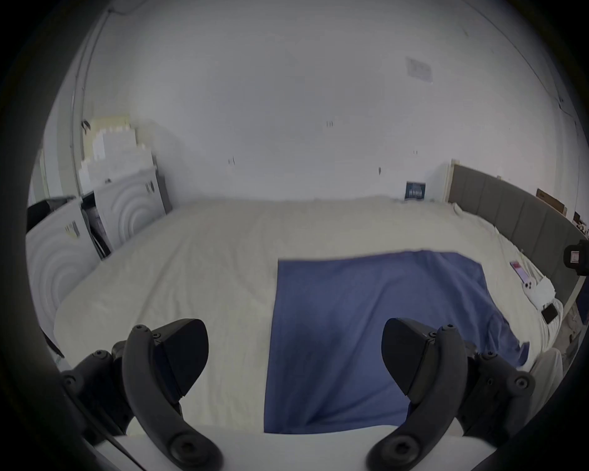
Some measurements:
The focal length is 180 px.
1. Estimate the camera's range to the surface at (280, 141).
98.7 cm
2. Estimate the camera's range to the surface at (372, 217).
77.1 cm
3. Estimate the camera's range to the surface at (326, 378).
22.8 cm
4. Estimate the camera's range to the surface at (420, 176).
100.4 cm
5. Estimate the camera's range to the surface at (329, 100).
84.3 cm
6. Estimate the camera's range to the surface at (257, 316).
35.1 cm
